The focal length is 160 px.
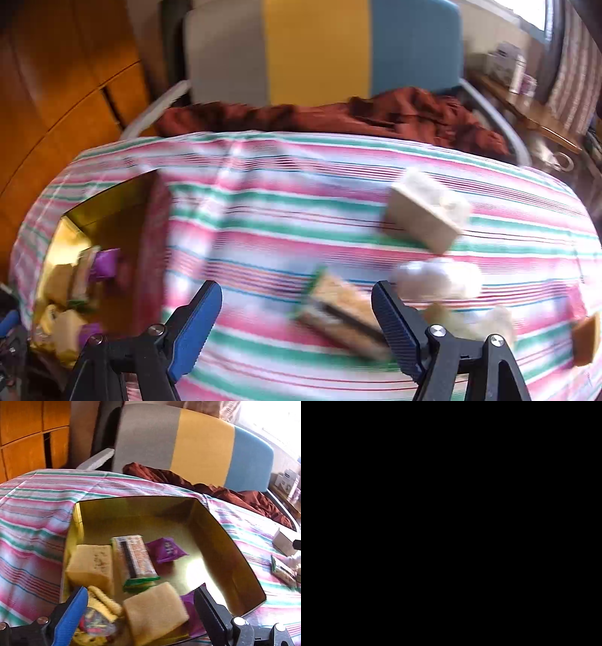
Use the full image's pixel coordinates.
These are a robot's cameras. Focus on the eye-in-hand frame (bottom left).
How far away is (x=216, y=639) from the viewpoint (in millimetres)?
63

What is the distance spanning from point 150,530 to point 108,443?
0.934 metres

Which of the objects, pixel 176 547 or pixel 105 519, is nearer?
pixel 176 547

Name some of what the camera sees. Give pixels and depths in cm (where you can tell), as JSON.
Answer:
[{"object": "white box", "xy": [283, 541]}, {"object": "striped tablecloth", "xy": [11, 528], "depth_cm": 27.3}, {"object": "window", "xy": [283, 401]}, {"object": "tan block", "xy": [155, 611], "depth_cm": 15.6}, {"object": "purple packet", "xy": [165, 550], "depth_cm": 25.0}, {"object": "green-edged cracker pack", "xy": [135, 562], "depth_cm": 23.1}]

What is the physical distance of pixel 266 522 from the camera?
491 millimetres

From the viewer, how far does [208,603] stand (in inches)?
3.25

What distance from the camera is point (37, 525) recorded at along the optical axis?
29.5cm

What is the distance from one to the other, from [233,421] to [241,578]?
1.289m

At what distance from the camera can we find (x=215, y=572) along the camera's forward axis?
10.52 inches

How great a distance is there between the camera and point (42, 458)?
854 millimetres

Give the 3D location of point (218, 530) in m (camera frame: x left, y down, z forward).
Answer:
(-0.136, 0.012, 0.299)

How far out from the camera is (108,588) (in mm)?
200

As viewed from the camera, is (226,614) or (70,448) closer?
(226,614)

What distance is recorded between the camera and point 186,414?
0.835 metres

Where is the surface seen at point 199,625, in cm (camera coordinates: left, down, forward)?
(-6.1, 11.9, 15.6)

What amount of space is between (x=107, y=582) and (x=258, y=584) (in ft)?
0.750

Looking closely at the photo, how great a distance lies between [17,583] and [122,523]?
241 millimetres

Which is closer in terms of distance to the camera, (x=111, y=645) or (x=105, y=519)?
(x=111, y=645)
